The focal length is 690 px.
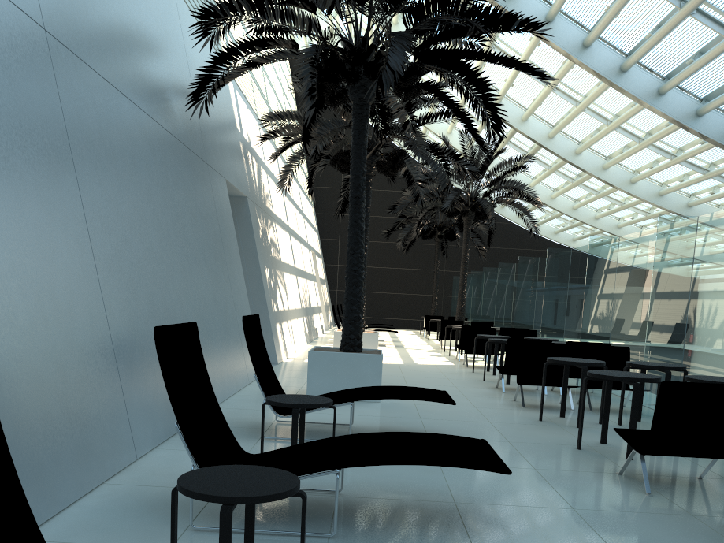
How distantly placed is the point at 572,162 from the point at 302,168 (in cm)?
1313

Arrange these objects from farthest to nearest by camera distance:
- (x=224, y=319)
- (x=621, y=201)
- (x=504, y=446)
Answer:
(x=621, y=201), (x=224, y=319), (x=504, y=446)

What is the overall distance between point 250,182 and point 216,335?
6.29 meters

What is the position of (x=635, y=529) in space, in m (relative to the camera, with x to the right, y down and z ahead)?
(1.74, 1.62, 4.16)

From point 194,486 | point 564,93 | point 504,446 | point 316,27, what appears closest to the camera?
point 194,486

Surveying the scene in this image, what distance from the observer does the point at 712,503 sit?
16.0ft

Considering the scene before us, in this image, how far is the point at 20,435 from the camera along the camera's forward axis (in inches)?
146

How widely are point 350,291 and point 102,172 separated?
435 cm

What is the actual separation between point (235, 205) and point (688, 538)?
36.0 ft

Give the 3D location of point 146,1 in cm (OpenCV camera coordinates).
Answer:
(-254, -312, 874)

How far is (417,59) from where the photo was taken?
9.65 meters

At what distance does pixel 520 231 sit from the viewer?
34.3m

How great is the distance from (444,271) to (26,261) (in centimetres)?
3066

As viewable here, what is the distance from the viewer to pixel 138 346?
589cm

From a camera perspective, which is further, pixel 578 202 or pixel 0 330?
pixel 578 202

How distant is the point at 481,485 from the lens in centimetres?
506

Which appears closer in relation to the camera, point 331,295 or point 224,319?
point 224,319

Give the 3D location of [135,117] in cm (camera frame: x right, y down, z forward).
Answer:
(-228, -152, 727)

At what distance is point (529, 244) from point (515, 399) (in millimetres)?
25323

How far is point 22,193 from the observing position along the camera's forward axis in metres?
4.45

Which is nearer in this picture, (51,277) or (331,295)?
(51,277)

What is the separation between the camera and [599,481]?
5.36 meters

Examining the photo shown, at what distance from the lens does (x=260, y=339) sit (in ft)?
23.3
